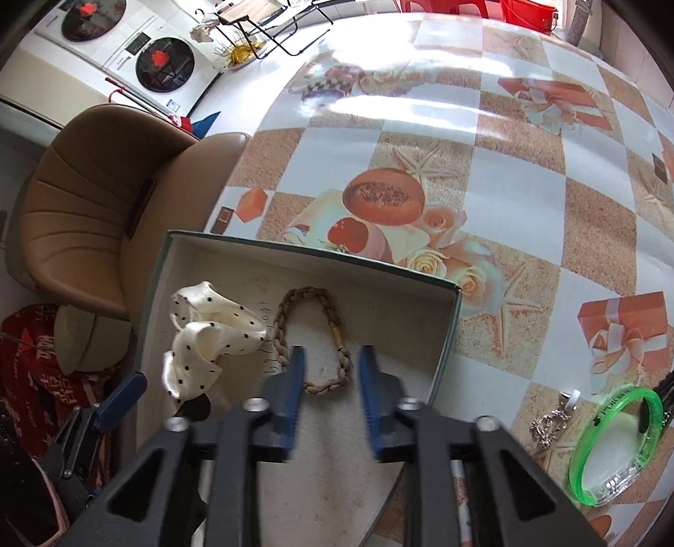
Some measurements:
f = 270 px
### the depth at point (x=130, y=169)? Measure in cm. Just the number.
52.3

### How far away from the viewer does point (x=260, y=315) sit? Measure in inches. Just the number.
6.3

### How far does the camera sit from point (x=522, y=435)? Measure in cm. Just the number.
9.4

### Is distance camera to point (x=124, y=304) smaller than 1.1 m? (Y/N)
Y.

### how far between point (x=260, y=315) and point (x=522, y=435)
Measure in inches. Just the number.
6.7

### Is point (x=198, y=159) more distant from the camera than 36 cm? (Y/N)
Y.

